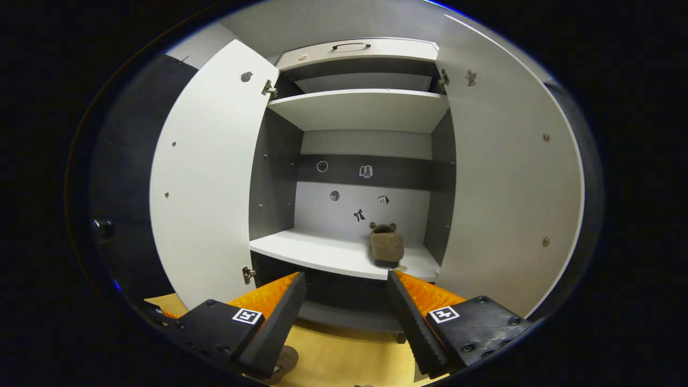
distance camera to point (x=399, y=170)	56.8 cm
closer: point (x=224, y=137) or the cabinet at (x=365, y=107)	Point (x=224, y=137)
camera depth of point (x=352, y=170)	60.6 cm
